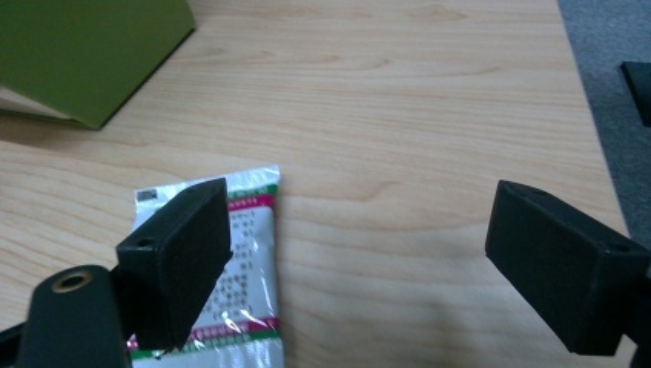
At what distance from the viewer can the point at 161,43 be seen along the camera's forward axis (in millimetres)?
227

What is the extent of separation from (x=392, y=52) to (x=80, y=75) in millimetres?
181

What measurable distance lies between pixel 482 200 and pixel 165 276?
0.417 ft

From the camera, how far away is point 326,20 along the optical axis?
25.0cm

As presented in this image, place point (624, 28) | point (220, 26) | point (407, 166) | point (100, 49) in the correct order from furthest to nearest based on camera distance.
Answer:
point (624, 28) > point (220, 26) > point (100, 49) > point (407, 166)

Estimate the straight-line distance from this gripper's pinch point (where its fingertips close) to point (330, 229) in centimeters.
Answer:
3.1

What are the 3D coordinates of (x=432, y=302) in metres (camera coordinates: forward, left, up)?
(0.119, -0.039, -0.042)

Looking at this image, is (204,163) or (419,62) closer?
(204,163)

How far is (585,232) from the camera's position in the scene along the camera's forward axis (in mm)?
67

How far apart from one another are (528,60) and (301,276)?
0.608 ft

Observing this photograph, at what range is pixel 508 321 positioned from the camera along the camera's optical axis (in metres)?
0.113

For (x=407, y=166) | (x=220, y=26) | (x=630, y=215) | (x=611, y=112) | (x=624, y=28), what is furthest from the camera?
(x=624, y=28)

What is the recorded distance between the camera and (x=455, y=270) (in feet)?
0.411

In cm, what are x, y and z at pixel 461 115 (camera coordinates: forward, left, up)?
(17.5, -7.2, 3.6)

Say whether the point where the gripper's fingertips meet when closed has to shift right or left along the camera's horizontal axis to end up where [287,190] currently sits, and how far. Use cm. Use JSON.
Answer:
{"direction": "left", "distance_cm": 2.6}

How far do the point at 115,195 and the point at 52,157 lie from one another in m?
0.057

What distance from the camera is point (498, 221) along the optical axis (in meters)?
0.093

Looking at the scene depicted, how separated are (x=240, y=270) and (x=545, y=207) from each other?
97mm

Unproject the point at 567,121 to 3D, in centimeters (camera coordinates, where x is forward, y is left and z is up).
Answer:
(16.6, -12.2, 3.2)

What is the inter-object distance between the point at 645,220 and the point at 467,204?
0.912m

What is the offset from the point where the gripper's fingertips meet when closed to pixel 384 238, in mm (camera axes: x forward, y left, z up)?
(24, -16, -14)

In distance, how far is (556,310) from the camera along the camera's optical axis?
72 mm

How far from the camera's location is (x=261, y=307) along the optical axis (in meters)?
0.114

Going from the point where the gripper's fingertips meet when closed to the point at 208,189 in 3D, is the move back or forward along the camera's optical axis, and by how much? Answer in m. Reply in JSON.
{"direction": "back", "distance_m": 0.027}

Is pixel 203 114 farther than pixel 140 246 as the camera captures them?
Yes

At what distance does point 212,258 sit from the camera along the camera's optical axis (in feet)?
0.269
